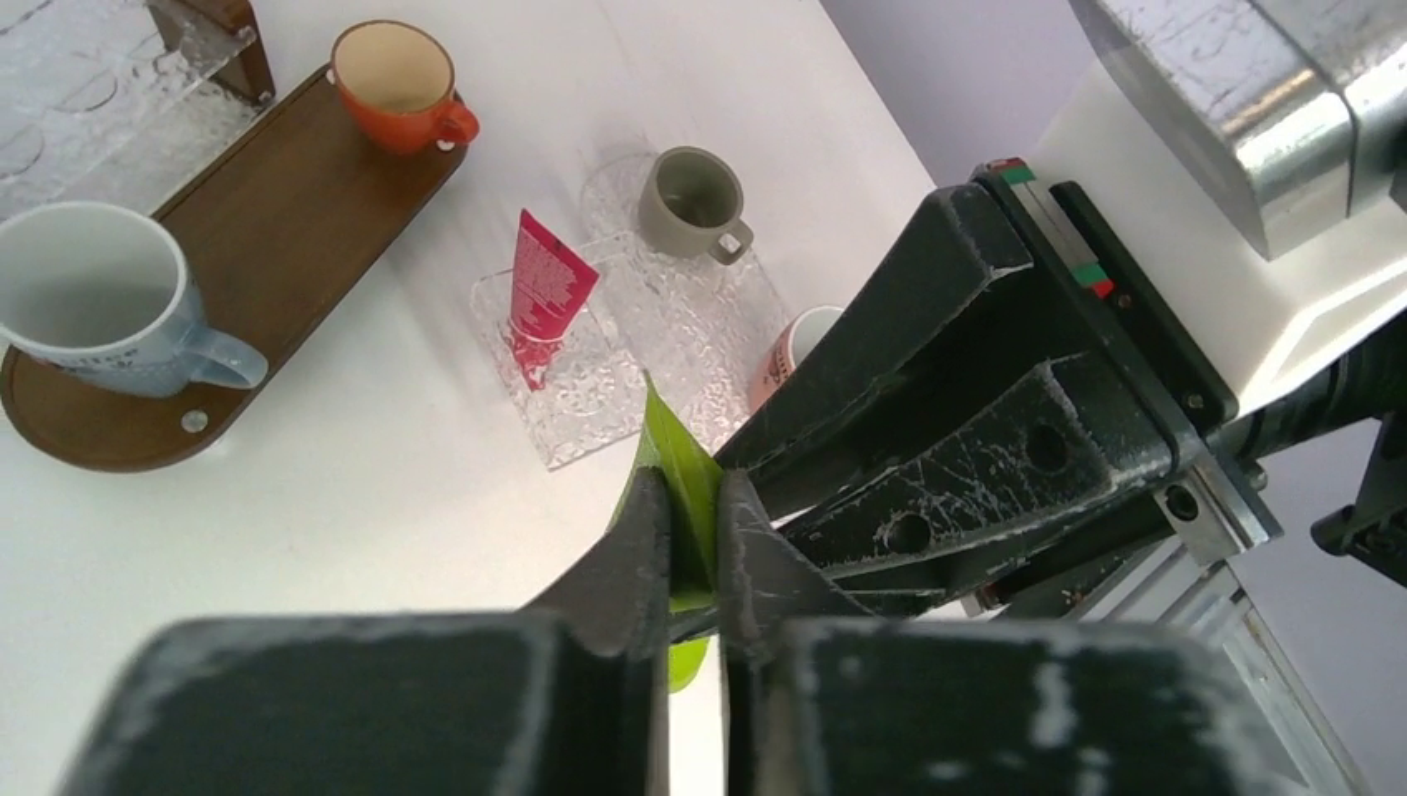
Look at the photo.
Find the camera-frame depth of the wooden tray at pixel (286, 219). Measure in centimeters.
The depth is 41.2 centimeters.

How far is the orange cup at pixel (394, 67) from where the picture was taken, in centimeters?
That's 40.9 centimeters.

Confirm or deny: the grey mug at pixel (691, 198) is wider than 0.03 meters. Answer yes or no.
yes

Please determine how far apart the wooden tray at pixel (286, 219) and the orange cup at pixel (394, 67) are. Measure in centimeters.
That's roughly 10.8 centimeters.

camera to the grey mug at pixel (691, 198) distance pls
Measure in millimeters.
Its depth is about 512 millimeters.

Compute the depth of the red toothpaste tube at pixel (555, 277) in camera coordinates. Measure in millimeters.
I'd say 338 millimeters.

